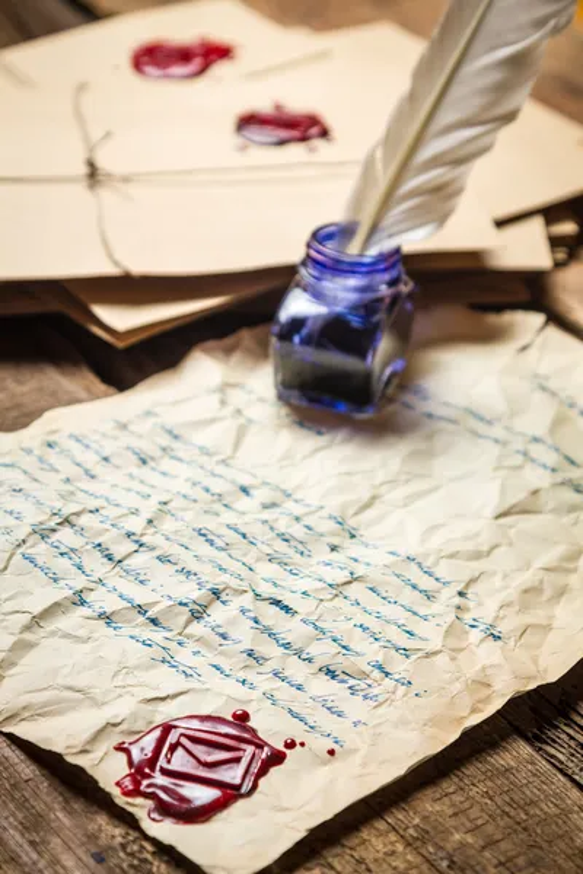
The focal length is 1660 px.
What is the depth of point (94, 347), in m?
0.55
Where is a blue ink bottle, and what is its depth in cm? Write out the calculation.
Location: (343, 328)
Opposite edges: (328, 408), (344, 227)
Size in pixels = √((344 - 328)² + (408 - 227)²) = 182 px
Physical size ≈ 5.6 cm
Depth = focal length × physical size / size in pixels = 1660 × 5.6 / 182 = 51.1 cm
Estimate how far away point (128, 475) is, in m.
0.49
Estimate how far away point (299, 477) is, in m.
0.50
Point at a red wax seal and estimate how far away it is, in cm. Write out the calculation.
Location: (196, 766)
Opposite edges: (115, 784), (283, 752)
Size in pixels = √((283 - 115)² + (784 - 752)²) = 171 px
Physical size ≈ 4.3 cm
Depth = focal length × physical size / size in pixels = 1660 × 4.3 / 171 = 41.7 cm
